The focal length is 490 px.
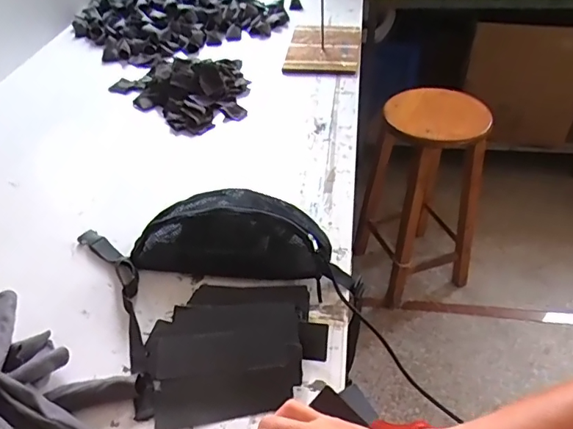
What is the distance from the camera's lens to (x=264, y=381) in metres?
0.559

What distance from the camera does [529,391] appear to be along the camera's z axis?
1426mm

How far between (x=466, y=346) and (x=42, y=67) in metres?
1.437

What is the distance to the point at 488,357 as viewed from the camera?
1450 mm

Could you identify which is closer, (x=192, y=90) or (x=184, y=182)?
(x=184, y=182)

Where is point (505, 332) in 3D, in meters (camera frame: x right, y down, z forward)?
(0.688, 0.370, 1.528)

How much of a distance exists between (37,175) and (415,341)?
1.144m

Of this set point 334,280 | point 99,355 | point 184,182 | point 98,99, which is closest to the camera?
point 99,355

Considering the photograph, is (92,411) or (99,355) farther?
(99,355)

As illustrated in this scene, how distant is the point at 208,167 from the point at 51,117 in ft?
1.517

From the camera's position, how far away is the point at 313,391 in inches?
22.02

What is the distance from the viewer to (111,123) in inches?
41.01

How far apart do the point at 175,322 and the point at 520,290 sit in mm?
1378

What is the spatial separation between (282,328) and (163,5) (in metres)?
1.119

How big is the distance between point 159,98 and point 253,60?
0.294 metres

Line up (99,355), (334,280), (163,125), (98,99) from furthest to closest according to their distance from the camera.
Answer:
(98,99) > (163,125) > (334,280) > (99,355)

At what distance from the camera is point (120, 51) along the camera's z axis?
1.260 metres

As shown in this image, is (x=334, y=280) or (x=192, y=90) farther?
(x=192, y=90)

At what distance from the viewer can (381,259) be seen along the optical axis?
172.3 cm

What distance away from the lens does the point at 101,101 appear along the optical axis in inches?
43.97

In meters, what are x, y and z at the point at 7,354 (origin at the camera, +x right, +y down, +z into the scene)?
(-0.296, 0.149, 0.518)

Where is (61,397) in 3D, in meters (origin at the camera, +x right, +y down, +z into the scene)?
(-0.248, 0.201, 0.536)

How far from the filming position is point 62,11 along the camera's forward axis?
143.5cm
